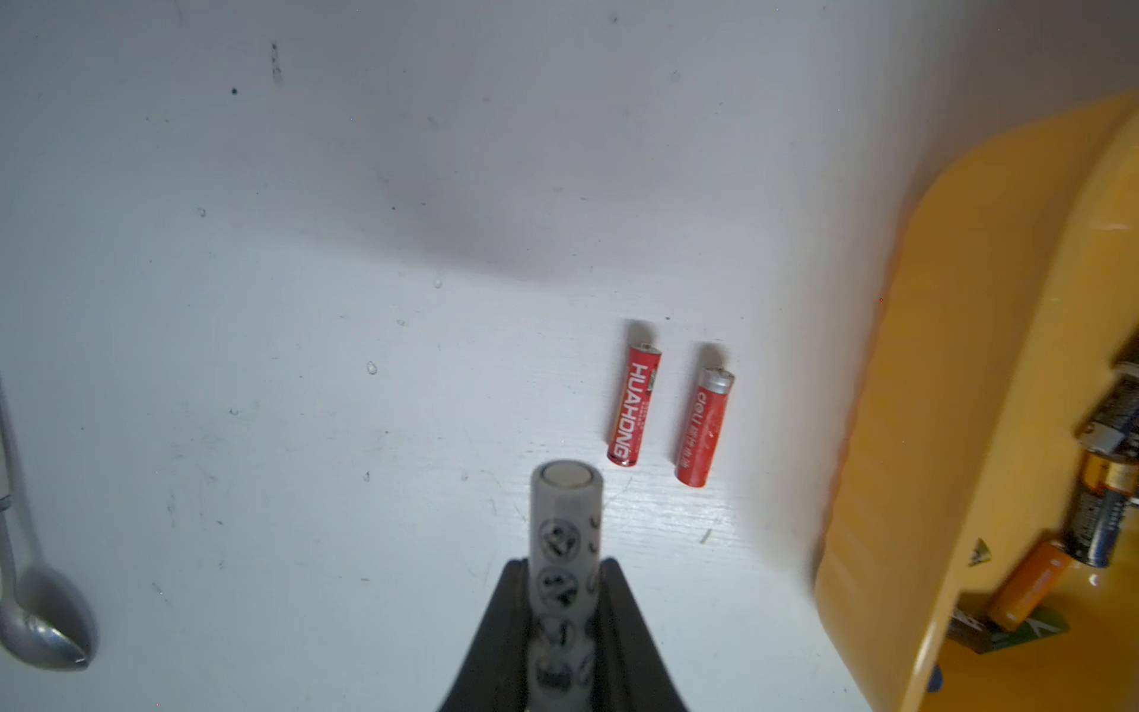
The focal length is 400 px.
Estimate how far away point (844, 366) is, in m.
0.170
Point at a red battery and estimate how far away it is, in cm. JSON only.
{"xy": [638, 381], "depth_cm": 15.8}
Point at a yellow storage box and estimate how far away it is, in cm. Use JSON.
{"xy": [1010, 312], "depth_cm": 10.8}
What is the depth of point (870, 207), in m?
0.155
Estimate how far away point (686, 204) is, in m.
0.155
